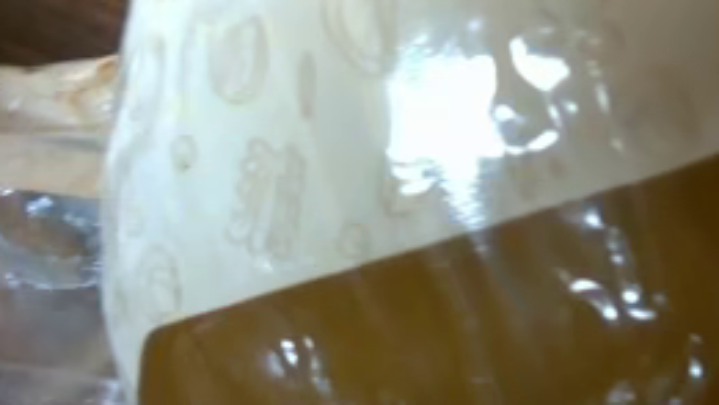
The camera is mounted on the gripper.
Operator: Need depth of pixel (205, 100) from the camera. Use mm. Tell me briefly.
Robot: It's about 81 millimetres away.
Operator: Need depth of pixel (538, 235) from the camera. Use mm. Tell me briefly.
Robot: It's about 65 millimetres away.
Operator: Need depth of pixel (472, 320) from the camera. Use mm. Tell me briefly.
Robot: It's about 67 millimetres away.
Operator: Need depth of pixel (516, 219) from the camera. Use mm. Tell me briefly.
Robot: It's about 66 millimetres away.
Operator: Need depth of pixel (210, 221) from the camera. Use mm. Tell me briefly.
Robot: It's about 80 millimetres away.
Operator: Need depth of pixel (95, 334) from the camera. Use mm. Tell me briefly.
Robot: It's about 137 millimetres away.
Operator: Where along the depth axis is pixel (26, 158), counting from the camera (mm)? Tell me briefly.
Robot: 139 millimetres.
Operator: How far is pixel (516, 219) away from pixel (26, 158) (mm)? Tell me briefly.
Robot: I get 94 millimetres.
